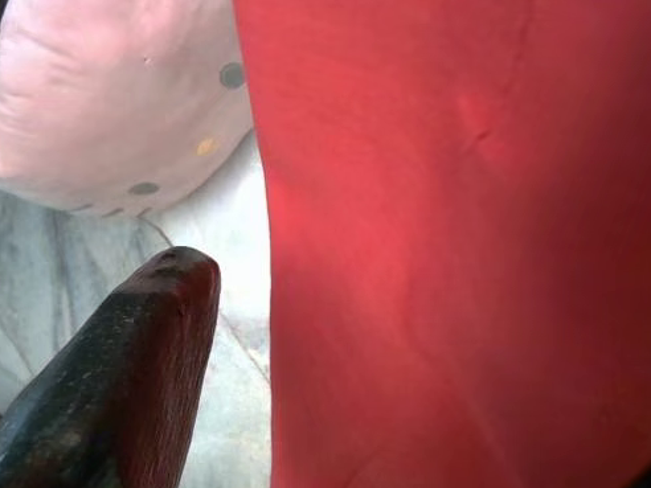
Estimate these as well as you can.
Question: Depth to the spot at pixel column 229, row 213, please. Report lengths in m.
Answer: 0.764

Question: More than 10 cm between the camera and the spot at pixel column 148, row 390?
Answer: nope

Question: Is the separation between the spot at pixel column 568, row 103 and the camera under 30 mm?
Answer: nope

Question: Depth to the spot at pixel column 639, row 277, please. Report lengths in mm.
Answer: 69

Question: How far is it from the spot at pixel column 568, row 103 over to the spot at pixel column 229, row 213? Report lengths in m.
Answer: 0.719

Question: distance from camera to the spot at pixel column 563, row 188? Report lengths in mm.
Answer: 68

